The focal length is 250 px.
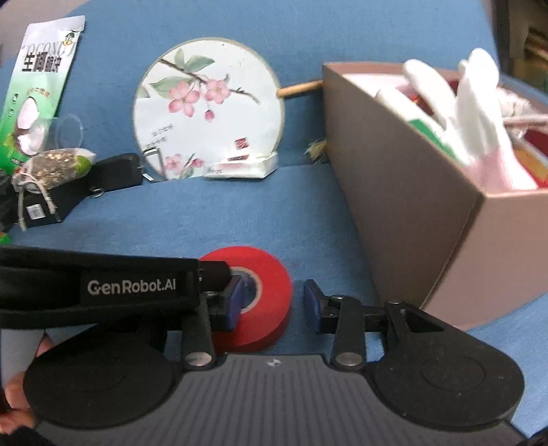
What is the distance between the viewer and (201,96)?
0.276 meters

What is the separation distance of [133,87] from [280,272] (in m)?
0.311

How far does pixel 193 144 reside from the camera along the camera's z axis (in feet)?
1.006

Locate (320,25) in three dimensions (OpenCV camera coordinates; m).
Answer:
(0.055, -0.246, 0.239)

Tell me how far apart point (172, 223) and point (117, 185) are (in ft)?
0.510

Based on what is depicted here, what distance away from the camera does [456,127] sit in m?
0.122

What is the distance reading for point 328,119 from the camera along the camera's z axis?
0.871 feet

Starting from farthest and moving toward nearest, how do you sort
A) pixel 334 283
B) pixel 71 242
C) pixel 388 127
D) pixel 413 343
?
1. pixel 71 242
2. pixel 334 283
3. pixel 388 127
4. pixel 413 343

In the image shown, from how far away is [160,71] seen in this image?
0.844 ft

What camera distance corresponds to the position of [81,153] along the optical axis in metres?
0.245

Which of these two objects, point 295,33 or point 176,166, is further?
point 176,166

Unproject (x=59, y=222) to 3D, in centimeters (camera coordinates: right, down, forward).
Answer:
(-29.8, -0.5, 25.6)

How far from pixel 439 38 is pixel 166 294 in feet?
1.395

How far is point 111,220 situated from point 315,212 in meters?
0.225

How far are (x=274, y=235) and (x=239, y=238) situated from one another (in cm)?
2.9

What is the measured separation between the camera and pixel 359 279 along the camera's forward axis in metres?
0.173

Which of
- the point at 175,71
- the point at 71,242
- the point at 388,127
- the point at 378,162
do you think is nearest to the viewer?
the point at 388,127

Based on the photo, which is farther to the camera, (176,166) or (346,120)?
(176,166)

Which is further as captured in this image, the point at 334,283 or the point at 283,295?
the point at 334,283

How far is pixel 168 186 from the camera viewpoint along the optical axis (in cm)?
29.7

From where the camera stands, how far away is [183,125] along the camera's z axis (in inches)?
11.55

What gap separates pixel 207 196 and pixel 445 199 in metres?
0.235

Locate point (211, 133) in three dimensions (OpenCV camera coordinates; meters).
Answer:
(-0.082, -0.116, 0.301)
